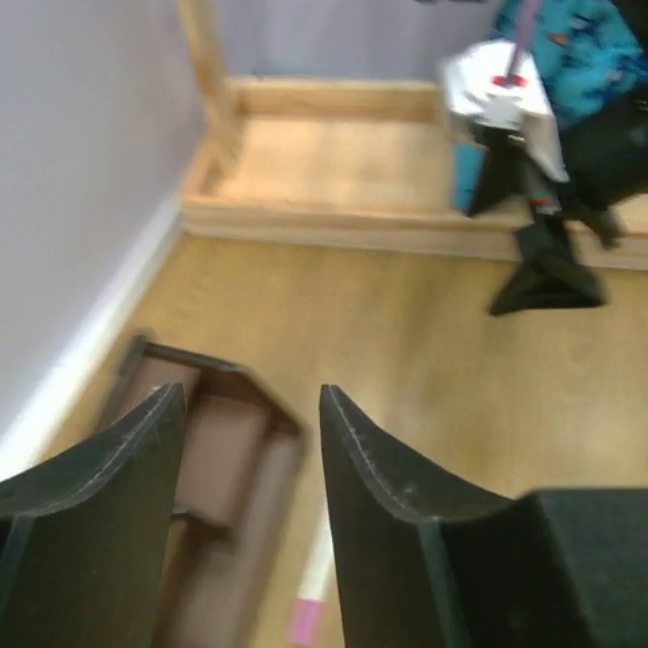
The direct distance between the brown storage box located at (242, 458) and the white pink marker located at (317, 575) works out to 0.116m.
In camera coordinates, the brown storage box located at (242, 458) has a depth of 0.380m.
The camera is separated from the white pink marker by 0.406m.
